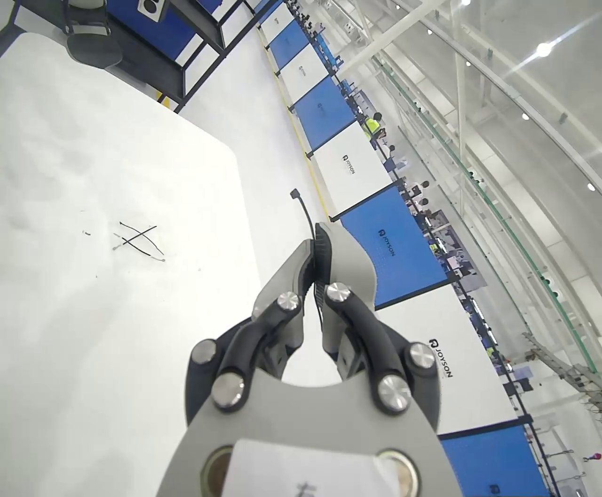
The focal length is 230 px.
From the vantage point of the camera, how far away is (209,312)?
0.478 metres

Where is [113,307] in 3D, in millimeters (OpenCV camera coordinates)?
(-312, 106, 340)

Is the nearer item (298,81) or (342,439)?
(342,439)

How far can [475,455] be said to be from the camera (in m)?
2.011

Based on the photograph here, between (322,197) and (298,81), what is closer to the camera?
(322,197)

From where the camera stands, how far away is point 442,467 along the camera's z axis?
0.045m

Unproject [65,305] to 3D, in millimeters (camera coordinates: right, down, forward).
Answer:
(-346, 92, 290)

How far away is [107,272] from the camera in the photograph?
355 millimetres

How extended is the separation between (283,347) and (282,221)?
8.208 feet

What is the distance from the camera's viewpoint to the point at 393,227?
10.391ft

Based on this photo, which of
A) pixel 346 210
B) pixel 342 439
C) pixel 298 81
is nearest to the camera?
pixel 342 439

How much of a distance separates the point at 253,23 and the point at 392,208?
2784 mm

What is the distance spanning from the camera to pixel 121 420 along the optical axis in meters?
0.283

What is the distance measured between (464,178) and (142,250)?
5978 millimetres

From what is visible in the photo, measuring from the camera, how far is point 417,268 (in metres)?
2.837

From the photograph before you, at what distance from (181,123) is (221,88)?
9.254 feet

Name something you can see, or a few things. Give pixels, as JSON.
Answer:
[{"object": "black zip tie", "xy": [295, 195]}]

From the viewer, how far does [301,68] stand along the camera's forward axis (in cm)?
494.1
